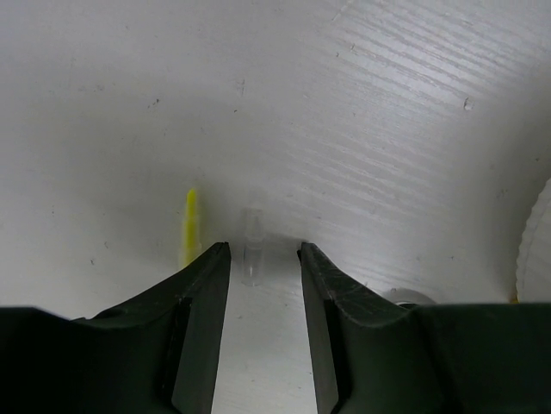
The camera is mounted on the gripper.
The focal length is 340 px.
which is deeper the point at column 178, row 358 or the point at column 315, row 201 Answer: point at column 315, row 201
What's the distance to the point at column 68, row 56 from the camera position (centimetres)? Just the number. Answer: 12.9
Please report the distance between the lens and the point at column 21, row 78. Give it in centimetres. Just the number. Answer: 13.2
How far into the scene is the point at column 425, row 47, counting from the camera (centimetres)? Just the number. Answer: 12.5
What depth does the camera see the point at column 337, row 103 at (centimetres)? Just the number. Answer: 13.2
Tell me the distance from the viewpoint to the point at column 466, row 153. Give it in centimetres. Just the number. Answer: 13.6
